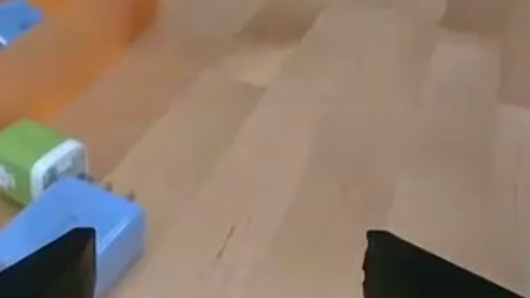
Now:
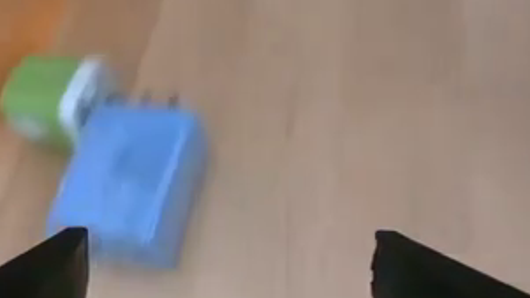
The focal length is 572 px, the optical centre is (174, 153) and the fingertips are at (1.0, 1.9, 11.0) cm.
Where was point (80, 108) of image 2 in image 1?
[50, 173]
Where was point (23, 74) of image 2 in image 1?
[16, 129]
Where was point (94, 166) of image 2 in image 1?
[37, 222]
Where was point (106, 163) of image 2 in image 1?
[49, 222]
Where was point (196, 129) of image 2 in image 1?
[140, 220]
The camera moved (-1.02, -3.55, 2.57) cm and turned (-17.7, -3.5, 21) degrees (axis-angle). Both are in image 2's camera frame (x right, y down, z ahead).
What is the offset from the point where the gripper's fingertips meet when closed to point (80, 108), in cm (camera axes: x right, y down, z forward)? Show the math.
Same point in image 1: (50, 173)
Lens distortion: small
Without the rotation = (50, 173) rotated by (17.7, 3.5, -21) degrees = (66, 35)
Shift in y = 35 - 108 = -73 px
Pixels from centre = 35 - 153 = -118 px
Depth = (focal length * move down - pixels from centre * move ahead) / shift = (572 * (-3.55) - (-118) * 2.57) / (-73) = (-2030.6 - (-303.26)) / (-73) = -1727.34 / (-73) = 23.7 cm
Right of the camera = (x - centre x) * depth / focal length = (80 - 174) * 23.7 / 572 = -3.9 cm
Down from the camera = (y - centre y) * depth / focal length = (108 - 153) * 23.7 / 572 = -1.9 cm
Offset = (right, down, depth) - fingertips = (-3.9, -1.9, 23.7) - (1.0, 1.9, 11.0) = (-4.9, -3.8, 12.7) cm
Between the fingers? no
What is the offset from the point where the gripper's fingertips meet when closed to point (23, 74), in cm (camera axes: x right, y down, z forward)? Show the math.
Same point in image 1: (16, 129)
Lens distortion: small
Without the rotation = (16, 129) rotated by (17.7, 3.5, -21) degrees = (15, 5)
Shift in y = 5 - 74 = -69 px
Pixels from centre = 5 - 153 = -148 px
Depth = (focal length * move down - pixels from centre * move ahead) / shift = (572 * (-3.55) - (-148) * 2.57) / (-69) = (-2030.6 - (-380.36)) / (-69) = -1650.24 / (-69) = 23.9 cm
Right of the camera = (x - centre x) * depth / focal length = (23 - 174) * 23.9 / 572 = -6.3 cm
Down from the camera = (y - centre y) * depth / focal length = (74 - 153) * 23.9 / 572 = -3.3 cm
Offset = (right, down, depth) - fingertips = (-6.3, -3.3, 23.9) - (1.0, 1.9, 11.0) = (-7.3, -5.2, 12.9) cm
Between the fingers? no
